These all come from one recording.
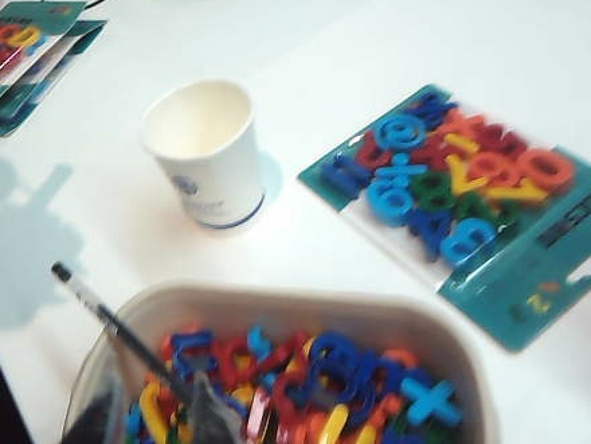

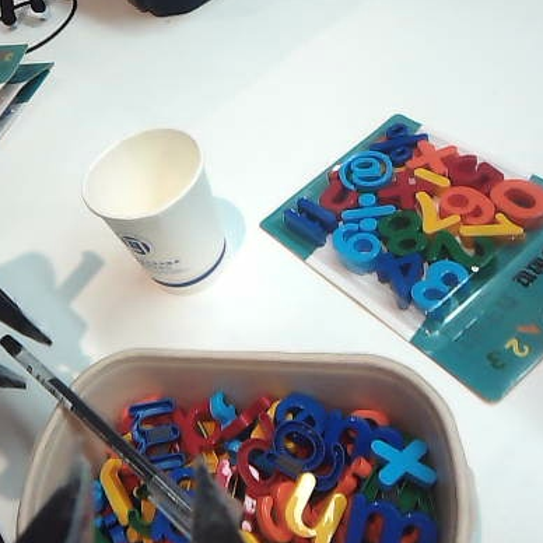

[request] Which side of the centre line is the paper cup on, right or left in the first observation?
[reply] left
